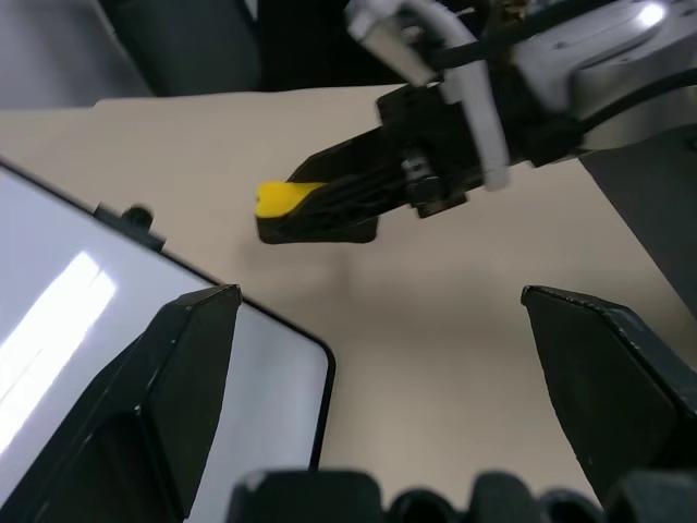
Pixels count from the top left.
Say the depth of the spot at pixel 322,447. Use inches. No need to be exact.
8 inches.
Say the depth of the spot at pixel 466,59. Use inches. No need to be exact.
6 inches.
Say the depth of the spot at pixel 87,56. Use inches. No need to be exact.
34 inches.
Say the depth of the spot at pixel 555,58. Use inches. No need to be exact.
7 inches.
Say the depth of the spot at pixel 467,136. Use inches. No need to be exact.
7 inches.
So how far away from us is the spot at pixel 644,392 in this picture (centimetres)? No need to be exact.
6 centimetres.
